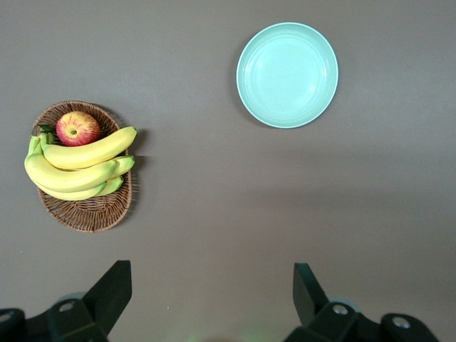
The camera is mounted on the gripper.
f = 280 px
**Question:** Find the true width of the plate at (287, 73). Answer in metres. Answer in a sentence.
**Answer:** For the plate at (287, 73), the width is 0.198 metres.

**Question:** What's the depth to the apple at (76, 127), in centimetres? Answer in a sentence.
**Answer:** Relative to the camera, the apple at (76, 127) sits at a depth of 51.9 centimetres.

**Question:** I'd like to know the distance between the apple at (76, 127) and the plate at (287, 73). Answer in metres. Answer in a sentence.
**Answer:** A string stretched from the apple at (76, 127) to the plate at (287, 73) would measure 0.424 metres.

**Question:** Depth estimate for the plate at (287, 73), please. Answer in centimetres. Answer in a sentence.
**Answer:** From the viewpoint of this photo, the plate at (287, 73) is 55.5 centimetres away.

